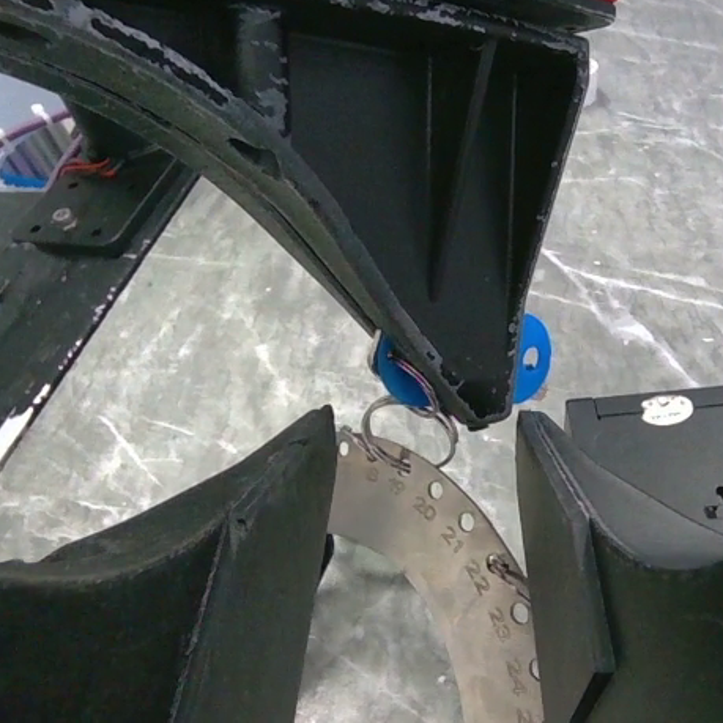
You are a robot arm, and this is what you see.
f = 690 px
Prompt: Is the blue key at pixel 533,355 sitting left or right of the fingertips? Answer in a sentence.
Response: Relative to the gripper, the blue key at pixel 533,355 is on the right.

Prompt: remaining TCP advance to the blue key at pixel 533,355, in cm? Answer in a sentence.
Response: The axial distance from the jaws to the blue key at pixel 533,355 is 2.3 cm.

